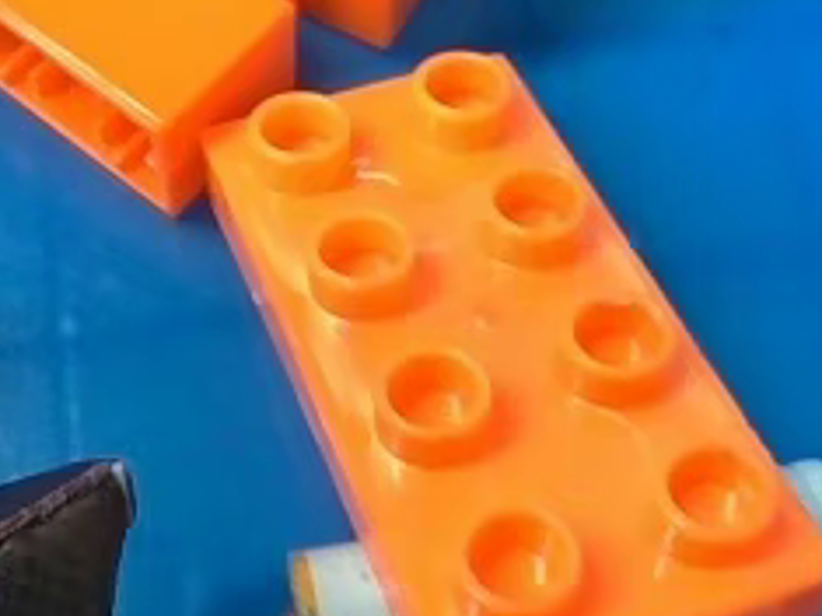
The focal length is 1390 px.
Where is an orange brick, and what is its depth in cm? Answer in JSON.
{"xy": [582, 523], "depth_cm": 10.2}
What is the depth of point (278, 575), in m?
0.118
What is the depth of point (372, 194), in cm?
11.9
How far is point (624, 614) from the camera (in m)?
0.098
